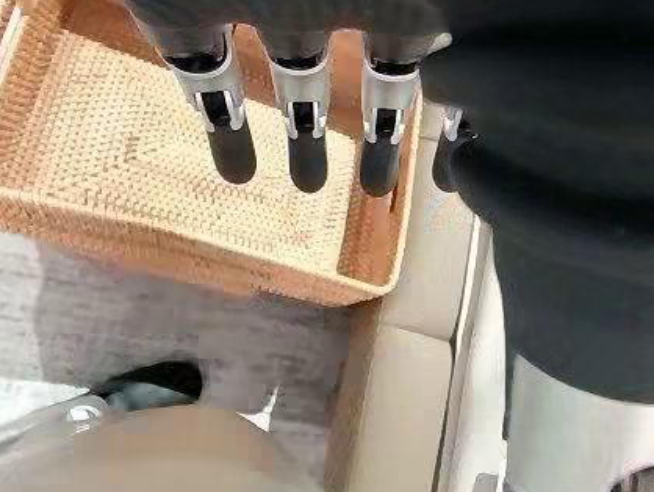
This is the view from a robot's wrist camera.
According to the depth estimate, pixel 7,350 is 51.9cm from the camera.
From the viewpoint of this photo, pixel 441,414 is 40.9cm away.
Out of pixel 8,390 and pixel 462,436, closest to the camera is pixel 462,436.
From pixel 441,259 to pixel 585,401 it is 39.7cm.
